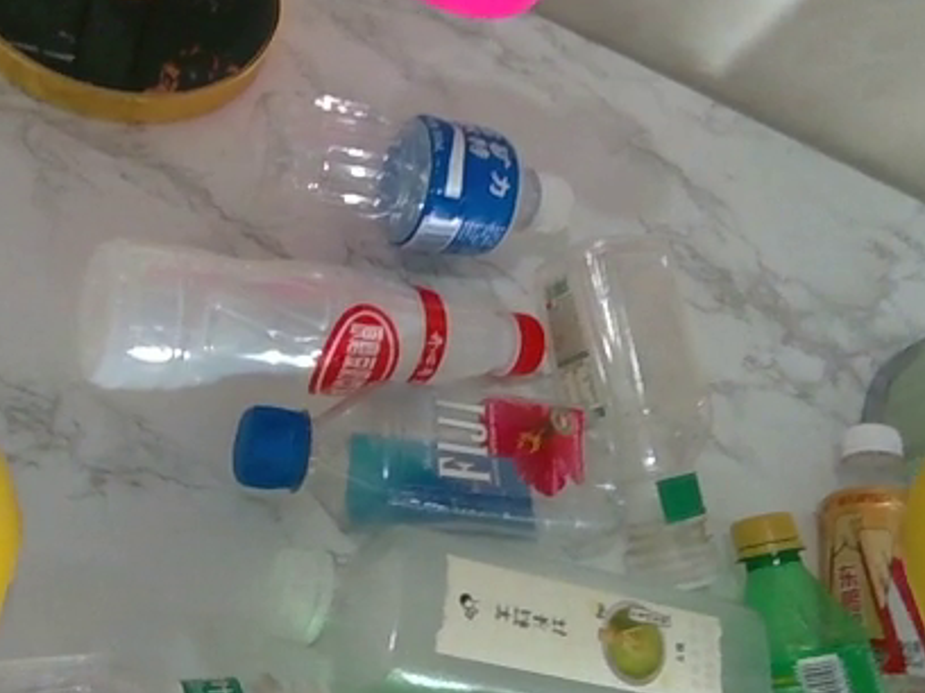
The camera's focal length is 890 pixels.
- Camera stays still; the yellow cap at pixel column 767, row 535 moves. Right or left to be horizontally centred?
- Left
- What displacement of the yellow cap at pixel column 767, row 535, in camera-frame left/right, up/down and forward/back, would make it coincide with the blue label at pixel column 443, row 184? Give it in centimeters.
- Left 15.2 cm; up 16.4 cm; back 1.5 cm
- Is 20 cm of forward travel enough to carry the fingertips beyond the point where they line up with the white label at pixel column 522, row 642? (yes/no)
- Yes
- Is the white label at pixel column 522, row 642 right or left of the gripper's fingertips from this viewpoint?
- Right
